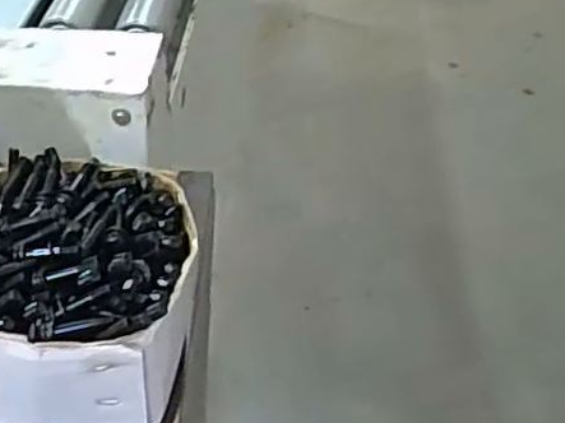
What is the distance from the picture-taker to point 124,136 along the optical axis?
0.624m

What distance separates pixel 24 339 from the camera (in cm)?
38.1

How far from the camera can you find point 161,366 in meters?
0.419

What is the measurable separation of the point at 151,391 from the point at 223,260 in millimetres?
1187

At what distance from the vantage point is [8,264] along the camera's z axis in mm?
410

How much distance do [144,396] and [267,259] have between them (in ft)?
3.696

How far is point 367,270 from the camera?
1375 millimetres

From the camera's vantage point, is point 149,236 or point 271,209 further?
point 271,209

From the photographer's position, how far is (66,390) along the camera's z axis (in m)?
0.407

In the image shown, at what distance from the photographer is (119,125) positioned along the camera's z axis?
61.5cm

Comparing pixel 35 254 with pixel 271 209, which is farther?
pixel 271 209

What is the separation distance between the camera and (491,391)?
126.8 cm

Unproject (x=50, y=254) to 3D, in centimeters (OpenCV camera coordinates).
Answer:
(-12.8, 2.4, 41.9)

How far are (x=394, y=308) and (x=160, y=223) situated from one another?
0.935m

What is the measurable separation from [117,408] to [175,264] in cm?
8.4

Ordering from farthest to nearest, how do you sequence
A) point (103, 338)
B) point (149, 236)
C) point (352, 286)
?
point (352, 286), point (149, 236), point (103, 338)

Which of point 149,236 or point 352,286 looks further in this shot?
point 352,286

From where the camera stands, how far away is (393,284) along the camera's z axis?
134.8 centimetres

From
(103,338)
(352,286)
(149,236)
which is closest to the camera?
(103,338)

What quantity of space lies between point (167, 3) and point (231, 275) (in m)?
0.889

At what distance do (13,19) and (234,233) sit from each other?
0.896 meters

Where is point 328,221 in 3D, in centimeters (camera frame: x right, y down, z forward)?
(7.6, 1.8, 143.5)

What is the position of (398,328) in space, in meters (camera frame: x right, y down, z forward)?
(0.185, 0.193, 1.335)
